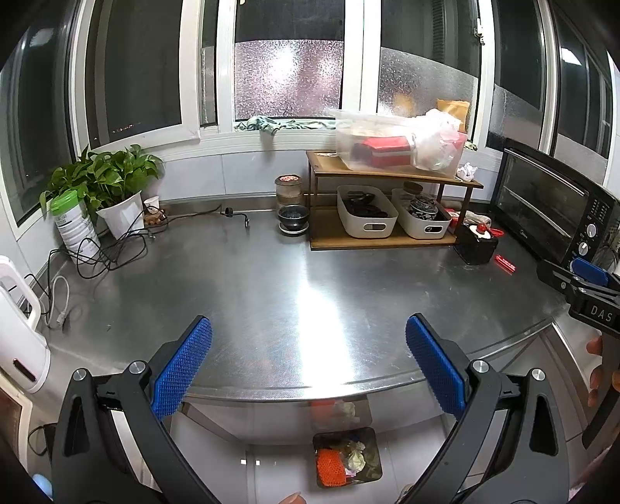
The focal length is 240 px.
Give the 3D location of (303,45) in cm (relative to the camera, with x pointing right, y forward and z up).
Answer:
(-2.2, 50.3, 59.5)

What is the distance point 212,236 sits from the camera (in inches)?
24.47

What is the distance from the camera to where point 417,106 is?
2.067ft

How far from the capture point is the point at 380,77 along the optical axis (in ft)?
1.881

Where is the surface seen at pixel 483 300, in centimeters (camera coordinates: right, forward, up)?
(39.2, 43.2, -11.3)

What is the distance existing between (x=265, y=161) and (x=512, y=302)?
783mm

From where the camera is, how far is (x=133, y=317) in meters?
0.373

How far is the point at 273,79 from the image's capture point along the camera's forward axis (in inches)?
22.10

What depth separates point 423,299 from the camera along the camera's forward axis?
0.445 metres

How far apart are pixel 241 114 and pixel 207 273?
0.478 metres

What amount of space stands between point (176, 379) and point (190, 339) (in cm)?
2.0

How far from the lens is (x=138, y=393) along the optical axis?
0.052 meters

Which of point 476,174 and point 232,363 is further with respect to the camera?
point 476,174

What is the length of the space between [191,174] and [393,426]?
3.723 feet

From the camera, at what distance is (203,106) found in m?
0.561

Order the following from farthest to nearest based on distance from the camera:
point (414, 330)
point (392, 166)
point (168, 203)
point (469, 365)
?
point (168, 203) > point (392, 166) > point (414, 330) > point (469, 365)

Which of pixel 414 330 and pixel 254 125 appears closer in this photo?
pixel 414 330

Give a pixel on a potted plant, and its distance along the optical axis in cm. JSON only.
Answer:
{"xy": [112, 186], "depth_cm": 49.3}
